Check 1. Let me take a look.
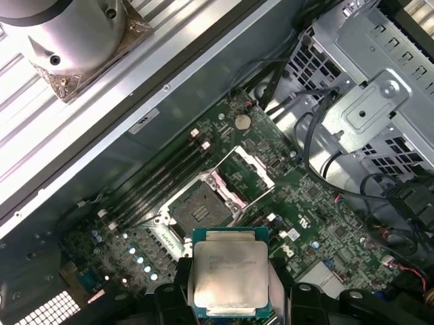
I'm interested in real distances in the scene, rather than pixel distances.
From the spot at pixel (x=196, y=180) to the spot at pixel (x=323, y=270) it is 0.185 m.
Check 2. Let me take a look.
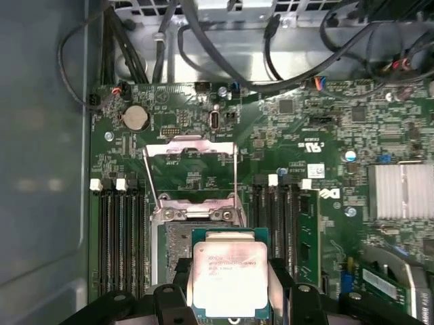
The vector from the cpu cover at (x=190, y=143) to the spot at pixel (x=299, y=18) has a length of 0.147 m.
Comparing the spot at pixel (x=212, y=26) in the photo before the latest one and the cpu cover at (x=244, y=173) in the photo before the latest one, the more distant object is the cpu cover at (x=244, y=173) in the photo before the latest one.
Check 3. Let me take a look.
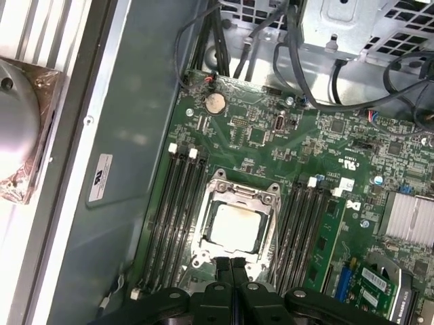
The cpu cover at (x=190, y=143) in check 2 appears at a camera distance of 0.218 m.
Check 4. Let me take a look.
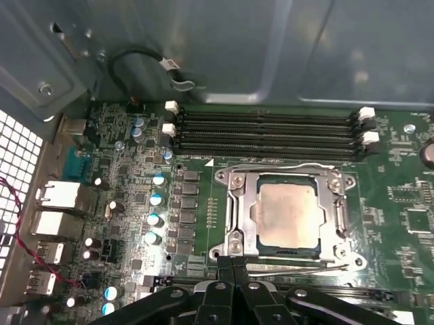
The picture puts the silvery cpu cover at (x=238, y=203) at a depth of 0.188 m.
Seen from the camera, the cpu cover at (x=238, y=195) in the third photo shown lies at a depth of 0.264 m.
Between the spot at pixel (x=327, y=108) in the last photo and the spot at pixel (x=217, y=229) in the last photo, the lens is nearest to the spot at pixel (x=217, y=229) in the last photo.
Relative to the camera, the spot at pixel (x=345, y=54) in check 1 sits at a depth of 0.260 m.
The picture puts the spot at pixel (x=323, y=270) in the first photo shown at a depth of 0.317 m.
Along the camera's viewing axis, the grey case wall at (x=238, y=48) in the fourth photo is 0.173 m out.
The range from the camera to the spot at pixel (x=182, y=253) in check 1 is 0.328 m.
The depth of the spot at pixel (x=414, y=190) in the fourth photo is 0.192 m.
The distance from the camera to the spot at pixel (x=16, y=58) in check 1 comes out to 0.374 m.
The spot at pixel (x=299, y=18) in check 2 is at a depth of 0.235 m.
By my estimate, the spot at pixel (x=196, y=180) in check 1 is 0.333 m from the camera.
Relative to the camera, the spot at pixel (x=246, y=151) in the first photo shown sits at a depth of 0.337 m.
